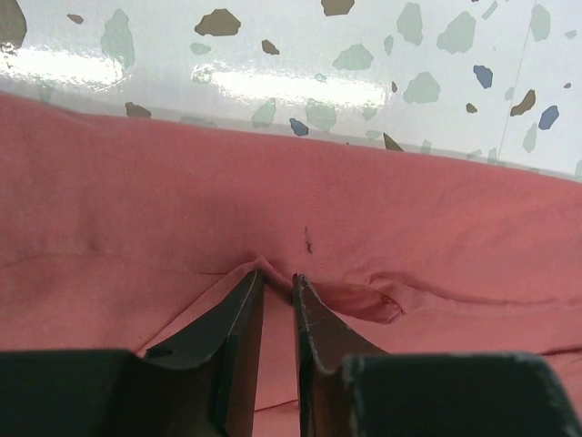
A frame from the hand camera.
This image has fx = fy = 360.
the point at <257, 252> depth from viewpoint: 16.0 cm
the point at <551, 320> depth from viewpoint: 26.2 cm
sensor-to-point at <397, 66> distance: 17.8 cm
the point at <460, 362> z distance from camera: 3.3 cm
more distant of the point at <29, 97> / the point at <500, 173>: the point at <500, 173>
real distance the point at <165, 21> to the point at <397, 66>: 11.0 cm
